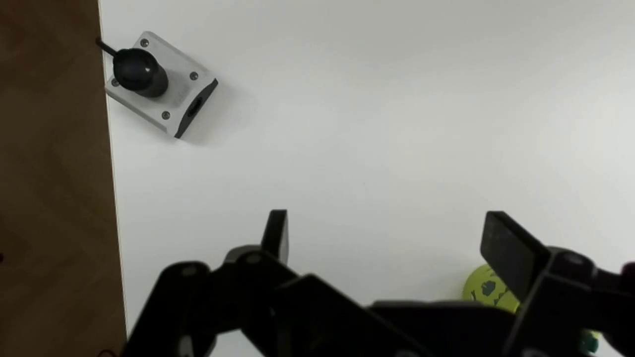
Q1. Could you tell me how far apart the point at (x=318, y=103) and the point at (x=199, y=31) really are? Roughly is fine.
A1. Around 157 mm.

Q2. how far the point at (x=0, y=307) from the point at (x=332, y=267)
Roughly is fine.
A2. Roughly 1199 mm.

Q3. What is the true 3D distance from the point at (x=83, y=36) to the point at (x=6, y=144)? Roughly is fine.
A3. Roughly 397 mm in a straight line.

